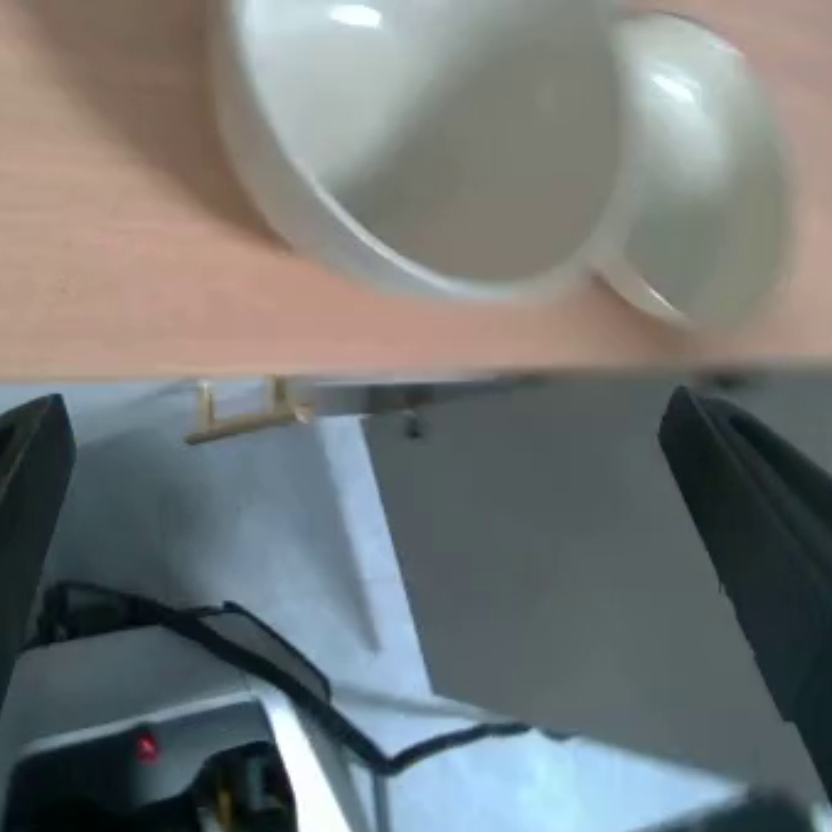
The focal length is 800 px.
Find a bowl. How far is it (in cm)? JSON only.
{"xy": [422, 114], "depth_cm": 28.7}
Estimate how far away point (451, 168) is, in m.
0.280
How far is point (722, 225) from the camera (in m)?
0.388
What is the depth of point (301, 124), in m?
0.267
